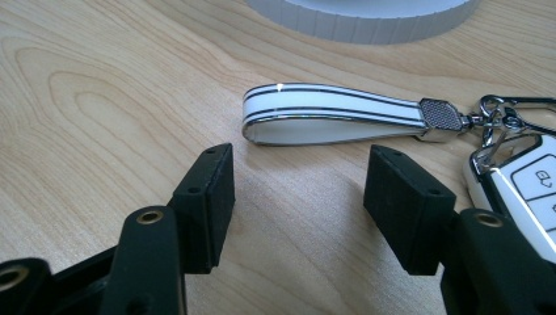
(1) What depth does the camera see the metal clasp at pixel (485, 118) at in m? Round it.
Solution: approx. 0.12 m
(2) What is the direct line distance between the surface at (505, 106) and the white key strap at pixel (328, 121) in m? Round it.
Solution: approx. 0.08 m
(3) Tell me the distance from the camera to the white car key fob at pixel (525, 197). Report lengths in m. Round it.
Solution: approx. 0.09 m
